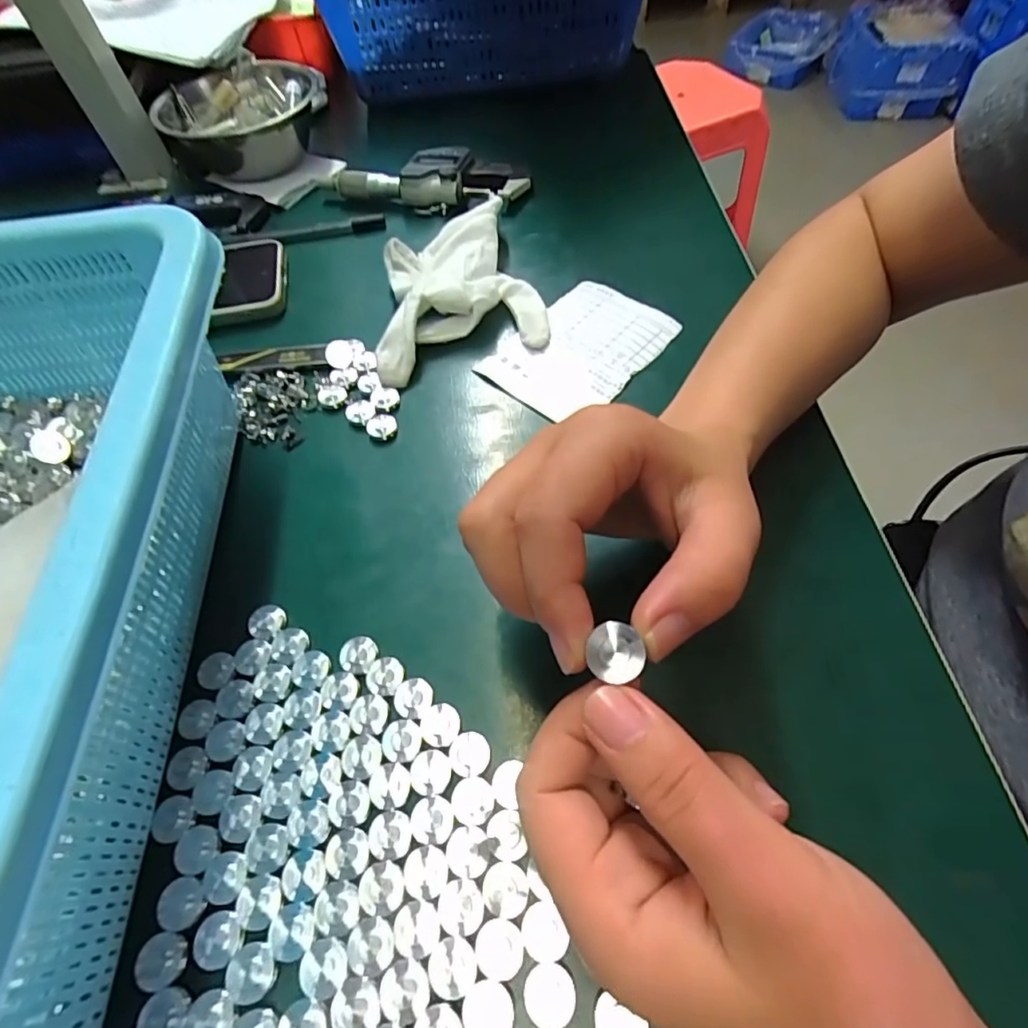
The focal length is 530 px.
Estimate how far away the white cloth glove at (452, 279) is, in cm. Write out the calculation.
Edge pixels: (376, 355), (546, 306)
True span: about 10.8 cm
Span in pixels = sqrt((546 - 376)^2 + (355 - 306)^2) = 177 px
Distance = focal length * true span / span in pixels = 530 * 10.8 / 177 = 32.3 cm
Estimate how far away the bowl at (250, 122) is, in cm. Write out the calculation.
Edge pixels: (150, 106), (324, 106)
True span: about 13.9 cm
Span in pixels = 324 - 150 = 174 px
Distance = focal length * true span / span in pixels = 530 * 13.9 / 174 = 42.3 cm
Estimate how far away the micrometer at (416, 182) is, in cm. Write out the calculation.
Edge pixels: (341, 199), (524, 172)
True span: about 13.5 cm
Span in pixels = sqrt((524 - 341)^2 + (199 - 172)^2) = 185 px
Distance = focal length * true span / span in pixels = 530 * 13.5 / 185 = 38.7 cm
